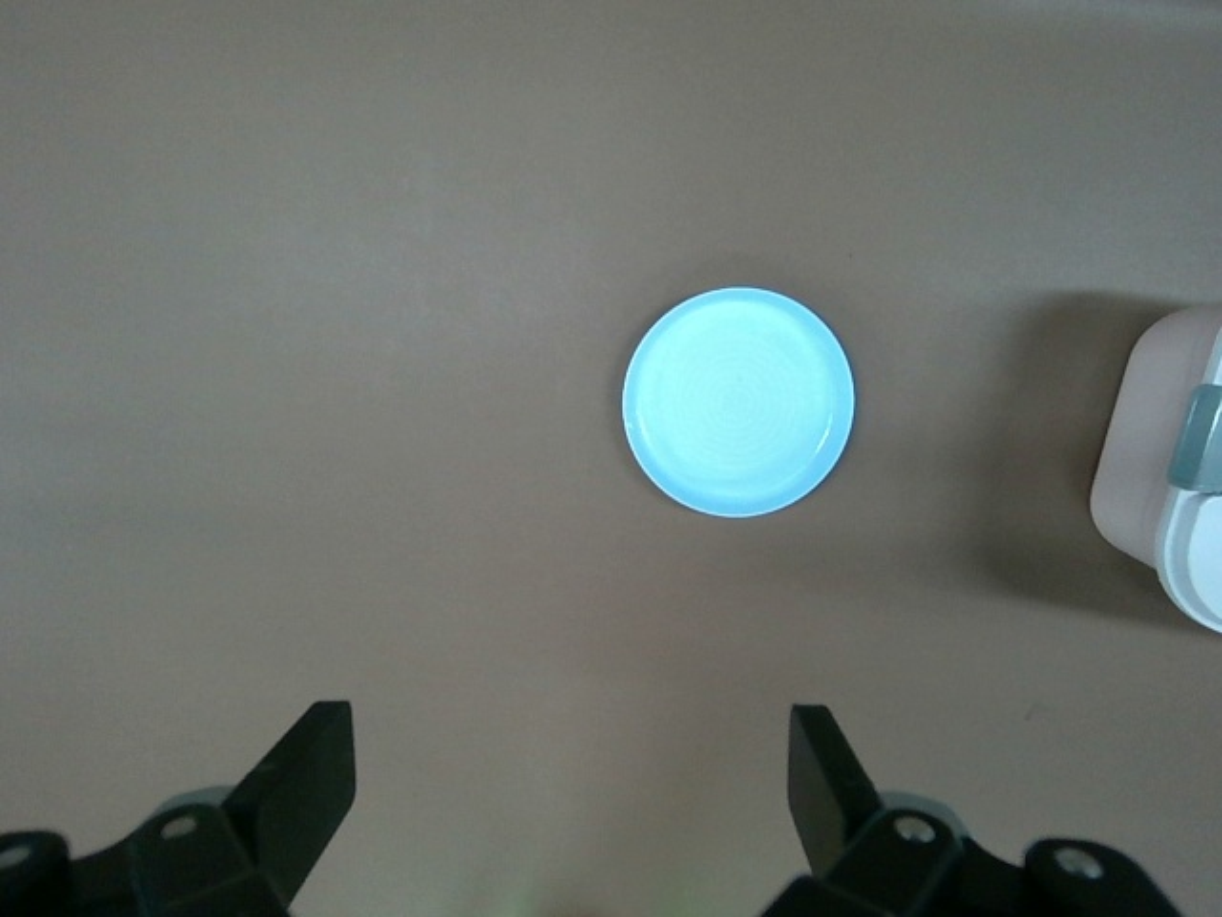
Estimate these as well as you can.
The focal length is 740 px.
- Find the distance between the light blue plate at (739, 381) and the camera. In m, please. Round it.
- 0.61 meters.
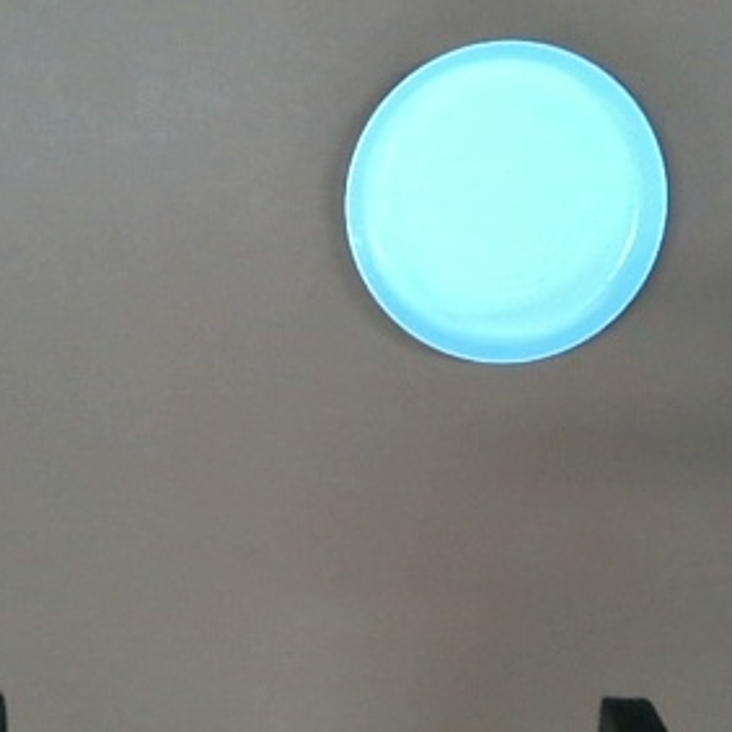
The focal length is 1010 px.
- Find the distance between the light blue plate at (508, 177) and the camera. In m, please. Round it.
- 0.59 meters.
